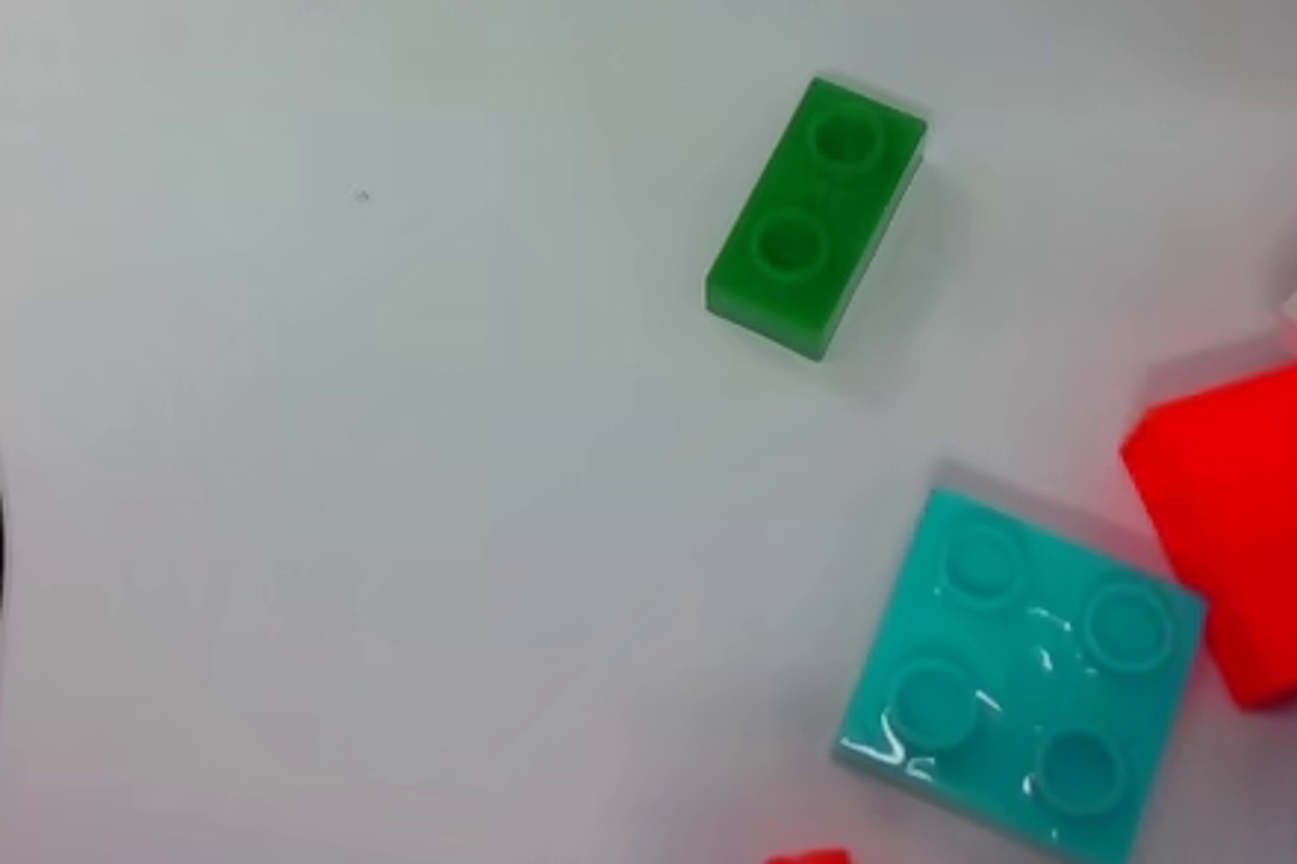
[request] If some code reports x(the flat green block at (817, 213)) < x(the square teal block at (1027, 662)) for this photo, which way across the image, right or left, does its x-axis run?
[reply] right
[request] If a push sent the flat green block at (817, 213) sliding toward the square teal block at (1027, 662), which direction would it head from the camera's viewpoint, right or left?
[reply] right
